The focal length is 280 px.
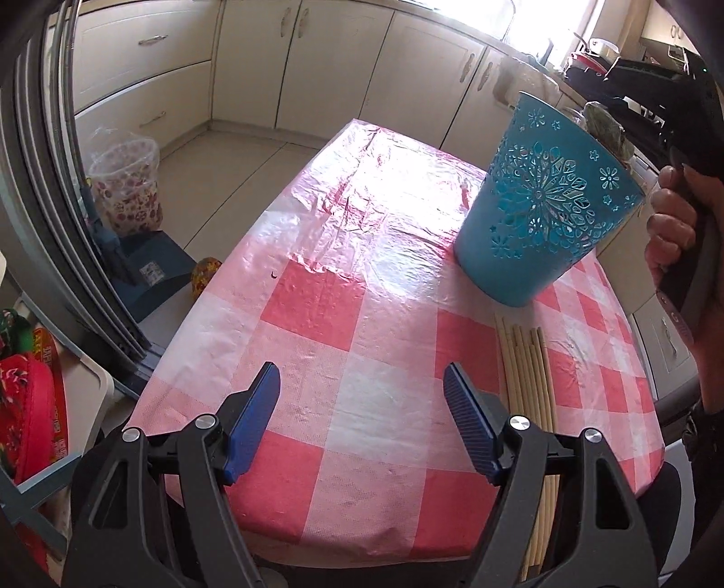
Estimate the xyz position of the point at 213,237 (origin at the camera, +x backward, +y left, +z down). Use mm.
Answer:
(-733, 433, -168)

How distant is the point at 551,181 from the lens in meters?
0.139

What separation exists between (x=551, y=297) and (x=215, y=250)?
30.77 inches

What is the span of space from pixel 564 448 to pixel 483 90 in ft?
3.902

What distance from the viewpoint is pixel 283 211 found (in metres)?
0.208

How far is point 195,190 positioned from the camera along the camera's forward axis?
0.825 m

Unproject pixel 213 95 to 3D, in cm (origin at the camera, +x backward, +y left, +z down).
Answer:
(-94.5, 70.3, -95.3)

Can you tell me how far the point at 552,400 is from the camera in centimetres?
17.2

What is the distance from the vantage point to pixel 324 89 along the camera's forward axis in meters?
0.919

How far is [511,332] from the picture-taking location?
0.677 ft

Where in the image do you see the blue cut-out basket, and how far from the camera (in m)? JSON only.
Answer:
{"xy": [543, 217], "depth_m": 0.156}

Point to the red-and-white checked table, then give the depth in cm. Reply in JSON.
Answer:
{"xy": [317, 317], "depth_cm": 16.3}

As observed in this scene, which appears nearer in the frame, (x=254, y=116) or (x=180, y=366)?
(x=180, y=366)

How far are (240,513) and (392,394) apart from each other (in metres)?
0.102

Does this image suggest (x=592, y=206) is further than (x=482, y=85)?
No

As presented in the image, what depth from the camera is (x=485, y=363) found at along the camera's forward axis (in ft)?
0.585

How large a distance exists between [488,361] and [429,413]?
0.067 metres

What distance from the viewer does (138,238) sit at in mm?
612

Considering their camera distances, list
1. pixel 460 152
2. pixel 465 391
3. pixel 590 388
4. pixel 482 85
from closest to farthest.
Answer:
pixel 465 391, pixel 590 388, pixel 482 85, pixel 460 152

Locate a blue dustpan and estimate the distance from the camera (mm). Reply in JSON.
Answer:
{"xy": [145, 272], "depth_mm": 581}

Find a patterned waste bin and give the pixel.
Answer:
(127, 190)
